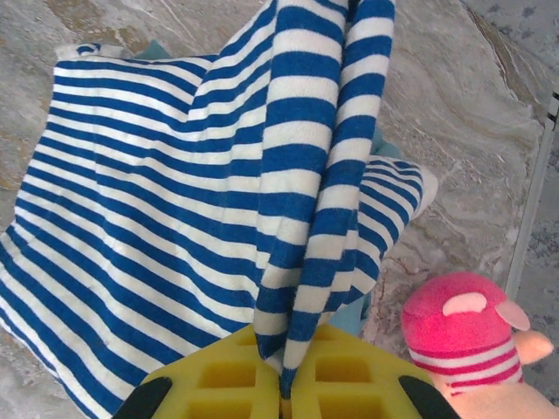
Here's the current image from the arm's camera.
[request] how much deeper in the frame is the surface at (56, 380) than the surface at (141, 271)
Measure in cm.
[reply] 8.1
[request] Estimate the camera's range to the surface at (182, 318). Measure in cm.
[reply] 13.0
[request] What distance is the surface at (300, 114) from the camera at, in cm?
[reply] 6.0
